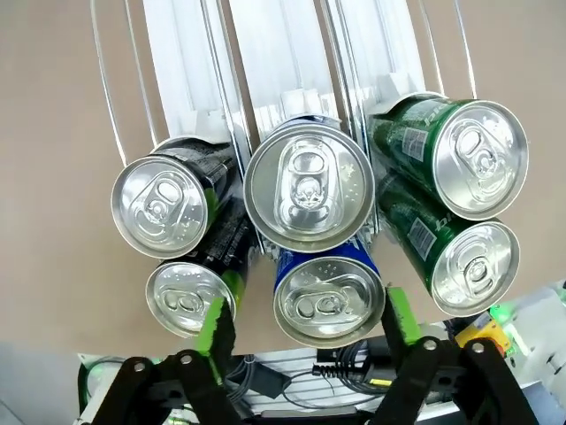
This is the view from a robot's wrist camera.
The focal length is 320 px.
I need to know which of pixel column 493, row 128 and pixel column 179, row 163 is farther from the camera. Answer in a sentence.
Comparing how far pixel column 493, row 128 and pixel column 179, row 163 are from the camera, the farther is pixel column 179, row 163.
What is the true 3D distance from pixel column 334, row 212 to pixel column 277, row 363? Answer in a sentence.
Measured in 3D, the distance from pixel column 334, row 212 to pixel column 277, row 363 is 47.8cm.
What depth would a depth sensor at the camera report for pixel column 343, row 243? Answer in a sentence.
From the lens, pixel column 343, row 243 is about 14.2cm away.
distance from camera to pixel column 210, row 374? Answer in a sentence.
Pixel column 210, row 374 lies at roughly 9.4cm from the camera.
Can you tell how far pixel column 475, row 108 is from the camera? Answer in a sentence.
Pixel column 475, row 108 sits 11.0cm from the camera.
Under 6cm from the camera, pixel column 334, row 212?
no
